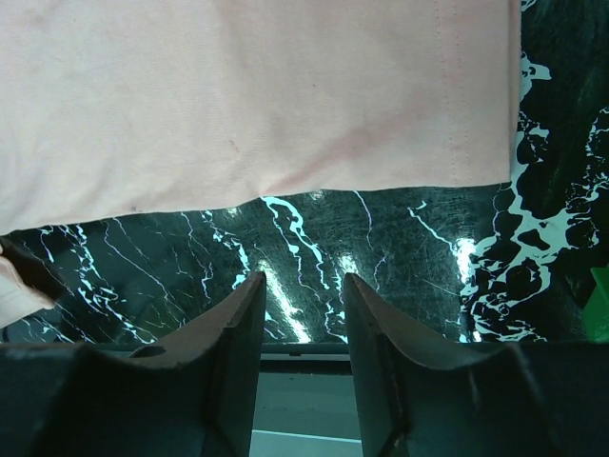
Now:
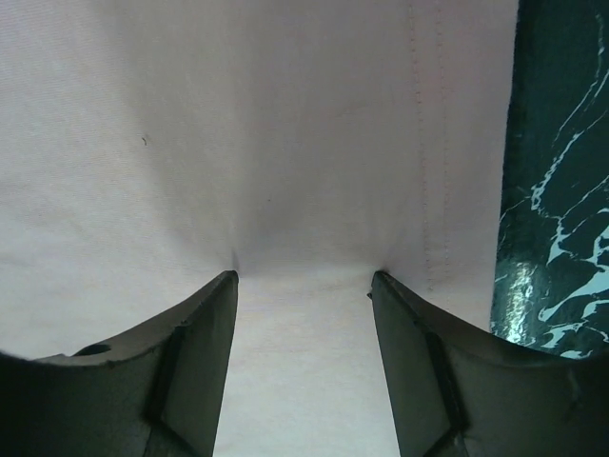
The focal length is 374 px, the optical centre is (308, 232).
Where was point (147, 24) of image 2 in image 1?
out of view
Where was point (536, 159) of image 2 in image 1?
out of view
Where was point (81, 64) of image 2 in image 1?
out of view
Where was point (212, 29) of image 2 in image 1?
out of view
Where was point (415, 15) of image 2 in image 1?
out of view
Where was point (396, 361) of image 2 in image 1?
on the gripper
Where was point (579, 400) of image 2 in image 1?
on the gripper
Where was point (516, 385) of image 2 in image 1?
on the gripper
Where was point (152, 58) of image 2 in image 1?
out of view
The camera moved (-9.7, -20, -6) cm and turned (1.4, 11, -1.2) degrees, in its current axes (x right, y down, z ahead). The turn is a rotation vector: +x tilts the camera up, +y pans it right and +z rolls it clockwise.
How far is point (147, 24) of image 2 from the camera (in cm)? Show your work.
Same point in image 1: out of view, so can't triangulate
Depth ≈ 10.3 cm
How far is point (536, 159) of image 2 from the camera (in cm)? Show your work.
Same point in image 1: out of view, so can't triangulate
Depth ≈ 11.5 cm
